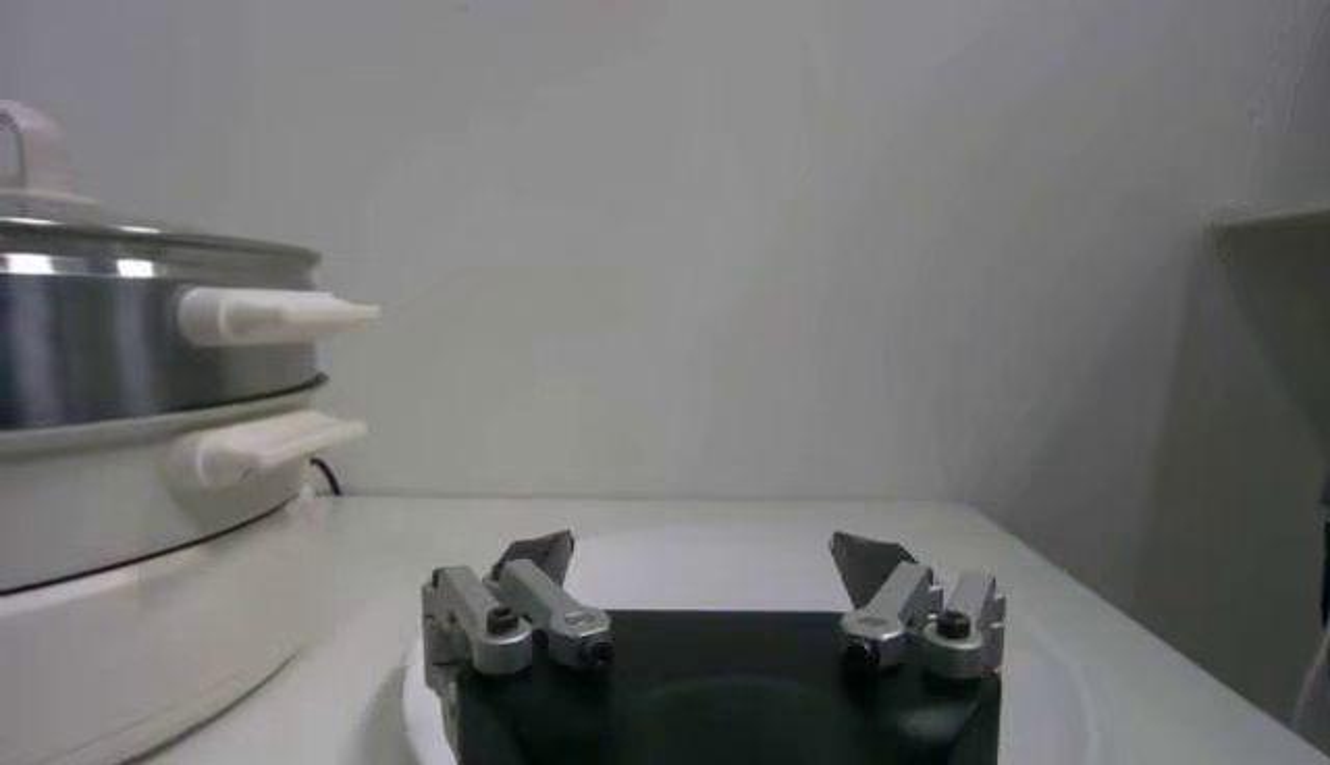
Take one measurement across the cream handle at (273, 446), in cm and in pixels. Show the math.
Real size ≈ 8.7 cm
Endpoints: (168, 468), (364, 428)
Size in the image = √((364 - 168)² + (468 - 428)²) = 200 px
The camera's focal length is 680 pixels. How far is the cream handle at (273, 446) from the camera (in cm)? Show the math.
Depth = focal length × real size / size in the image = 680 × 8.7 / 200 = 29.6 cm
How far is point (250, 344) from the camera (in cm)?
28.2
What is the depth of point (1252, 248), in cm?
65.4
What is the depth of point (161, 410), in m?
0.267
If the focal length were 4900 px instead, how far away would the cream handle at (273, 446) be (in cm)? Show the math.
Depth = focal length × real size / size in the image = 4900 × 8.7 / 200 = 213.2 cm
